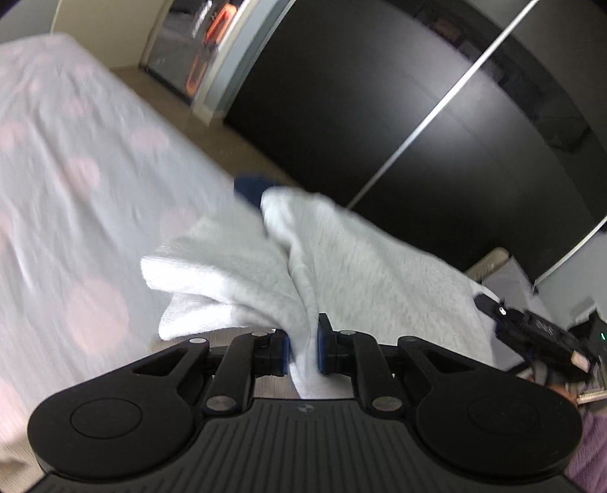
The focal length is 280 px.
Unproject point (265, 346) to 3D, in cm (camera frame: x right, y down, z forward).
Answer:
(-1.4, 3.5, 10.3)

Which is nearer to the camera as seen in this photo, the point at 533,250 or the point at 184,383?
the point at 184,383

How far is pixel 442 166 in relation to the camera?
40.92 inches

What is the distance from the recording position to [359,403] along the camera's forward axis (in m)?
0.061

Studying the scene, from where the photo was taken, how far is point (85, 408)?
0.148 feet

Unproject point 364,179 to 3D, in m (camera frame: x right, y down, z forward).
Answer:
(0.282, -0.329, 1.241)

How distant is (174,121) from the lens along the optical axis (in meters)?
1.280

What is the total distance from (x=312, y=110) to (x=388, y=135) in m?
0.375

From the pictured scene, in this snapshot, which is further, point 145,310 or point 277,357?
point 145,310

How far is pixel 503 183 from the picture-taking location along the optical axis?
0.941m

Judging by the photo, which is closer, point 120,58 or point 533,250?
point 533,250

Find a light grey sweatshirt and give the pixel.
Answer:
(341, 261)

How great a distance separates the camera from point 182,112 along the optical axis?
1.359 metres

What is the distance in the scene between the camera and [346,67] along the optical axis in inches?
40.55

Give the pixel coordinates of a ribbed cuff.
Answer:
(197, 273)

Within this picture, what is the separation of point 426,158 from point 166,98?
58.05 inches

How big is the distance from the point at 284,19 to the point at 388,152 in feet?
2.752

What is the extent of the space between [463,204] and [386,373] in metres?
1.225

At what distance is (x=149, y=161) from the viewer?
1.233 feet
